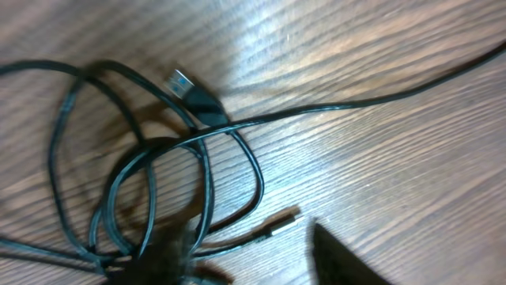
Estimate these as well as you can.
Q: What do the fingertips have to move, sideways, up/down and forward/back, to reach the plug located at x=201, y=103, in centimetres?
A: Travel 3.1cm to the left, 2.6cm up and 7.8cm forward.
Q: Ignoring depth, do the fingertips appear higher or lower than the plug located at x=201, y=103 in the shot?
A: The fingertips are lower in the shot.
